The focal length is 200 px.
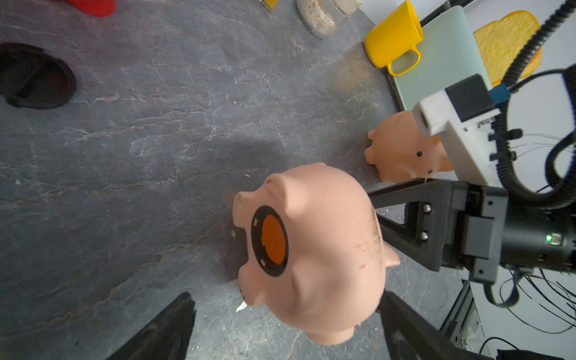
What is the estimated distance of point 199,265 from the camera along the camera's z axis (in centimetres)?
15.2

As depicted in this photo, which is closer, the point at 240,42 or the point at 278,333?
the point at 278,333

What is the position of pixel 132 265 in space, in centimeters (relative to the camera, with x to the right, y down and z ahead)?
(-9.7, 5.0, 12.7)

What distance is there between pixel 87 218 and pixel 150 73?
4.30 inches

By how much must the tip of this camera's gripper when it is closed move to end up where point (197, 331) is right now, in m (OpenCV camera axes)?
(-0.062, 0.048, 0.046)

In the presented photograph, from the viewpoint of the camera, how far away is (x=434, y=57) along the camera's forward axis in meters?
0.43

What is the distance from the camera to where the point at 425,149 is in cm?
28.6

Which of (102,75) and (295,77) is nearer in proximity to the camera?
(102,75)

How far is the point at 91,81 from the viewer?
135mm

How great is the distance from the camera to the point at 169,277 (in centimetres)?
13.8

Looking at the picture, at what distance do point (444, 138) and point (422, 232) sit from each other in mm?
84

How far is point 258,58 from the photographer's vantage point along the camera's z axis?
24.1cm

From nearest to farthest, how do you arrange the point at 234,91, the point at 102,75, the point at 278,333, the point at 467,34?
the point at 102,75, the point at 278,333, the point at 234,91, the point at 467,34

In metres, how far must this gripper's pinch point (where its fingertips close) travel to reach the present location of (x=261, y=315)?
0.10

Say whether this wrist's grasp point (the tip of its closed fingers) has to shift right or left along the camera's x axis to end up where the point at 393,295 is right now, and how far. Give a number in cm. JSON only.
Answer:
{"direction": "right", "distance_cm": 4.6}

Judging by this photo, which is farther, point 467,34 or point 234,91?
point 467,34

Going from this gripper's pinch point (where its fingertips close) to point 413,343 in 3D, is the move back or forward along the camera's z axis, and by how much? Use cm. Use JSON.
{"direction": "back", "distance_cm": 2.5}

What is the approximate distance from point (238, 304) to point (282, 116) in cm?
18.9

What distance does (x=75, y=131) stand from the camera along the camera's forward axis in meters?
0.12

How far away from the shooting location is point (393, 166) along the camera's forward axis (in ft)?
1.03

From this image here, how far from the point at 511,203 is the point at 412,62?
0.42 meters

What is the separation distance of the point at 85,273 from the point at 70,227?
0.03 m

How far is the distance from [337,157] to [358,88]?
185mm

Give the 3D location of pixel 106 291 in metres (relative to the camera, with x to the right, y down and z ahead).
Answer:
(-0.105, 0.060, 0.118)

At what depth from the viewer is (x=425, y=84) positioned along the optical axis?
1.492 feet

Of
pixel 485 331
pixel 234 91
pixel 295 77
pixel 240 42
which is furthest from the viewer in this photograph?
pixel 485 331

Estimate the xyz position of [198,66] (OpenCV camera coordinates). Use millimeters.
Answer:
(-82, -101, 188)
